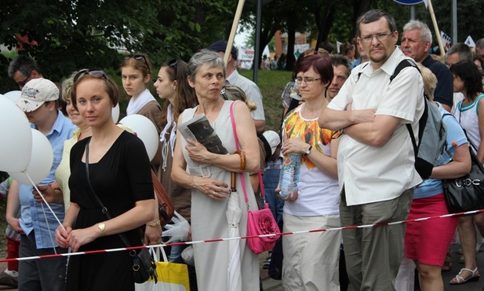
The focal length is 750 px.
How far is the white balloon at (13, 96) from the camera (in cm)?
684.6
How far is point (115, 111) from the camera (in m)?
6.50
